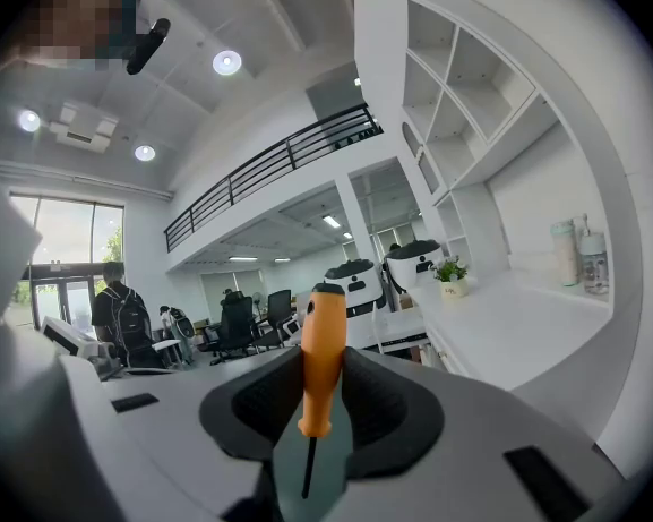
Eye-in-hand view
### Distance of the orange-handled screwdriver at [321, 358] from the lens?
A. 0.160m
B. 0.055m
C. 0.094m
C

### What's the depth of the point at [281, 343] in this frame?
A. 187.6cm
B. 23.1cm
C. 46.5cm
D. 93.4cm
A

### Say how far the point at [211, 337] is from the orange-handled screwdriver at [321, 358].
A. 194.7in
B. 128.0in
B

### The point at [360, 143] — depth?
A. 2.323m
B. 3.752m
A

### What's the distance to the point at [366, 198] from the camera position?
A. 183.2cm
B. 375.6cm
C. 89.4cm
B

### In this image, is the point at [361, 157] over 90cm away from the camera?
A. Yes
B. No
A

